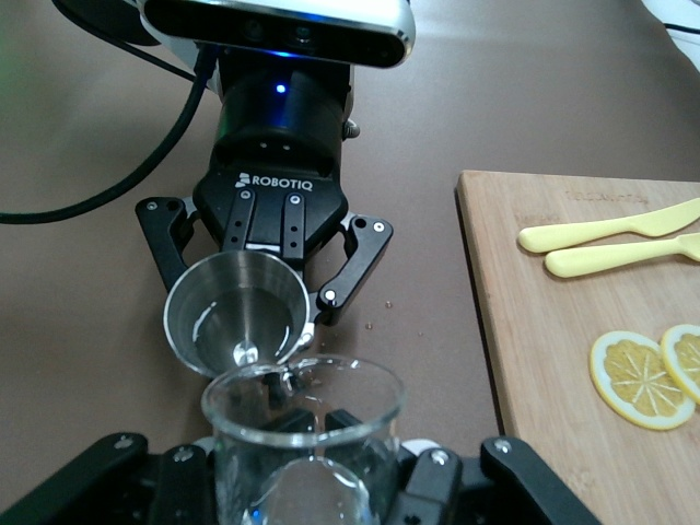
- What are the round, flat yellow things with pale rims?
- Lemon slices
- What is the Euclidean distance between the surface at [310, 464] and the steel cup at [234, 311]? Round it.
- around 7 cm
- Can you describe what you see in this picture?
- A black robot gripper holds a metal cup near a clear glass held by another gripper, with a wooden cutting board to the right carrying two yellow utensils and lemon slices.
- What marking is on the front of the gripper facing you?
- It has the word ROBOTIQ and a small logo in white.
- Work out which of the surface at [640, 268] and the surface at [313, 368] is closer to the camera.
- the surface at [313, 368]
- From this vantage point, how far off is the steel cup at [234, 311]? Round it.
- around 15 cm
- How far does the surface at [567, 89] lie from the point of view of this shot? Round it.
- around 48 cm
